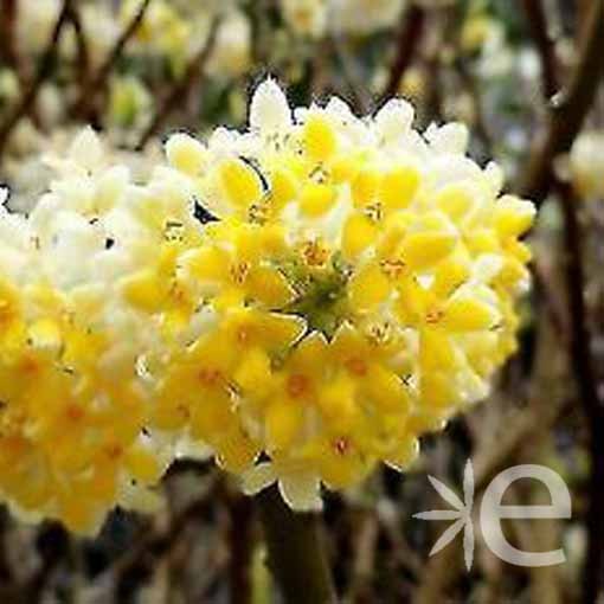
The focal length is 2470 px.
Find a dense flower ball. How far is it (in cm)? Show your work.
Position in the image: (341, 290)
Opposite edges: (256, 489), (409, 105)
Apparent size = √((409 − 256)² + (489 − 105)²) = 413 px
True size ≈ 4.7 cm
Depth = focal length × true size ÷ apparent size = 2470 × 4.7 ÷ 413 = 28.1 cm
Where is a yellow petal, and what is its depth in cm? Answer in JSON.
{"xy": [319, 137], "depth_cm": 28.3}
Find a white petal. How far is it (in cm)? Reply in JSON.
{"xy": [269, 108], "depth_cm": 29.1}
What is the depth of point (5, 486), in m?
0.287
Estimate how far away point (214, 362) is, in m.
0.277
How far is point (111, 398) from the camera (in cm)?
28.2
